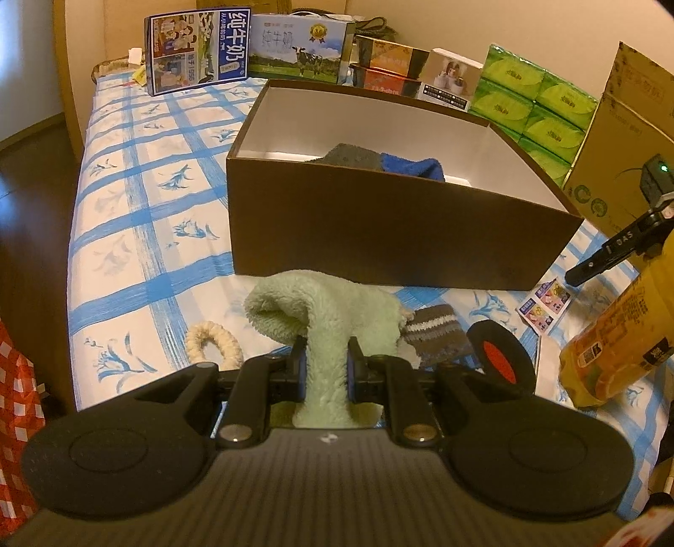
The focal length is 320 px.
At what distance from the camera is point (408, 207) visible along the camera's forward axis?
0.23 m

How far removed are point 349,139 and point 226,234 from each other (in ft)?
0.77

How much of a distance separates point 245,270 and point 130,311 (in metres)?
0.11

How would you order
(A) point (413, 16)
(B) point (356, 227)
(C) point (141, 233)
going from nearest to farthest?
1. (B) point (356, 227)
2. (C) point (141, 233)
3. (A) point (413, 16)

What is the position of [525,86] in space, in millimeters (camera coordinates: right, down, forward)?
(408, -376, 479)

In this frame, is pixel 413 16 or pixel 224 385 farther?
pixel 413 16

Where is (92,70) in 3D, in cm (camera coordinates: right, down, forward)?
(-102.5, -85.3, 86.1)

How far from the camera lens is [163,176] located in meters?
0.37

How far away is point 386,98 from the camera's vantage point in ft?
1.27

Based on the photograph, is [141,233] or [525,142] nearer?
[141,233]

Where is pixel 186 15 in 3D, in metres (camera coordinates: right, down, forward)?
(-0.349, -0.613, 0.522)

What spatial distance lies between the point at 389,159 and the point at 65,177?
1.70 meters

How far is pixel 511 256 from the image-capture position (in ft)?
0.91

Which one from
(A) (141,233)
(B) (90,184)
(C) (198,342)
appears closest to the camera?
(C) (198,342)

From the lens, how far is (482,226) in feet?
0.81

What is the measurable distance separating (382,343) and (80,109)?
5.724ft

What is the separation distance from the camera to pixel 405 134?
1.396 ft

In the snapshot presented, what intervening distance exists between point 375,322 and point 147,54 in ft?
2.71

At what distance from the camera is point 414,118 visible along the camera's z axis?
0.41m

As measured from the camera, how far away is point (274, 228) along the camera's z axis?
242 millimetres

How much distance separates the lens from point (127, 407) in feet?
0.19

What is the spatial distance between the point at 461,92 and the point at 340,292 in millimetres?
678

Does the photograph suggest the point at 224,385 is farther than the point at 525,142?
No
